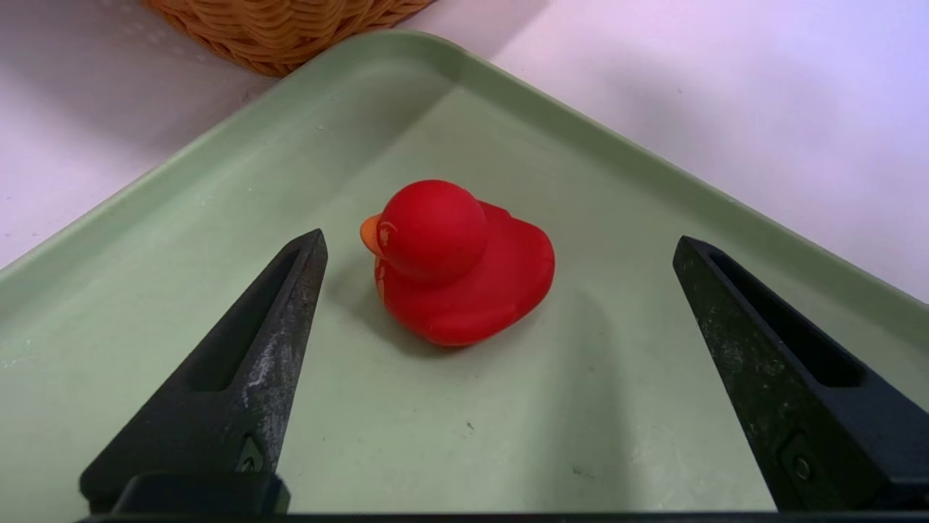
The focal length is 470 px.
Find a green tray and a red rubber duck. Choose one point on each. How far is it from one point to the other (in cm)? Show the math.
Green tray: at (569, 418), depth ≈ 13.2 cm
Red rubber duck: at (466, 258), depth ≈ 11.5 cm
Offset across the image ≈ 5.3 cm
Depth offset = 13.2 - 11.5 = 1.7 cm
Distance = √(offset across the image² + depth offset²) = √(5.3² + 1.7²) = 5.6 cm
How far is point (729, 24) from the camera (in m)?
0.25
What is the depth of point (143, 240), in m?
0.14
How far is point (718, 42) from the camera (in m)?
0.24
